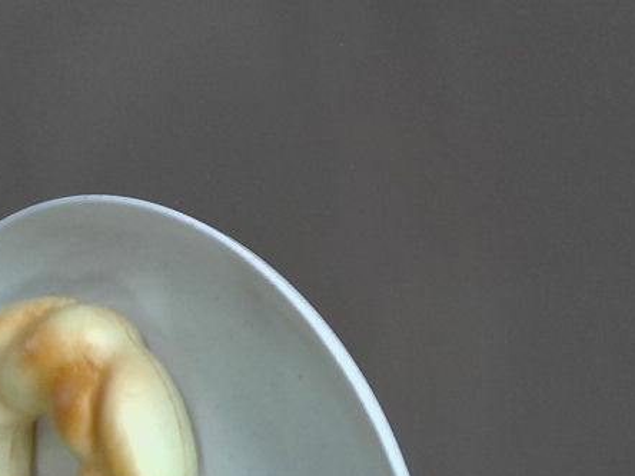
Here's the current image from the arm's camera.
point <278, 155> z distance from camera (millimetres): 369
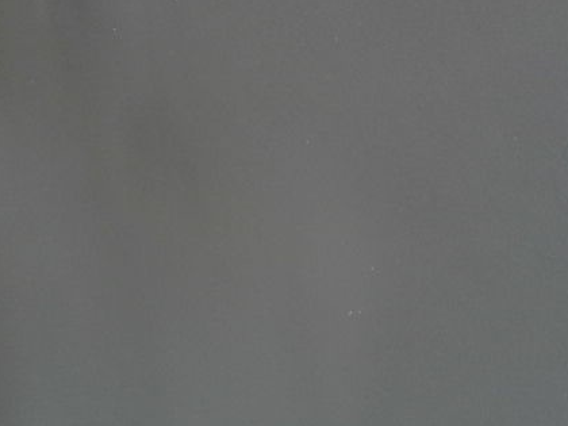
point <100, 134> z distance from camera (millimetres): 361
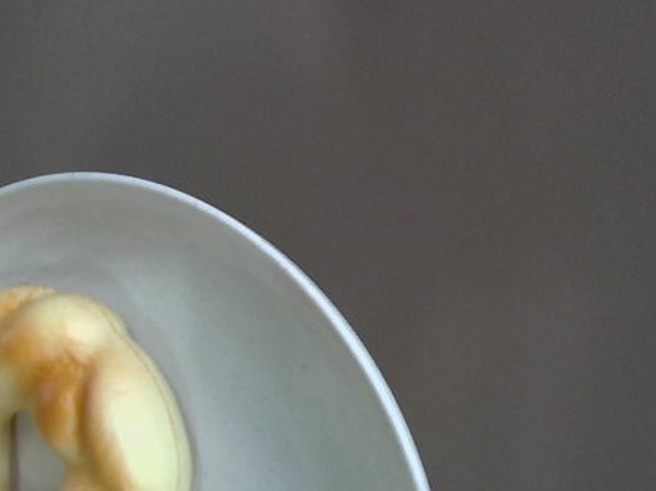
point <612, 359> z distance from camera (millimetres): 270
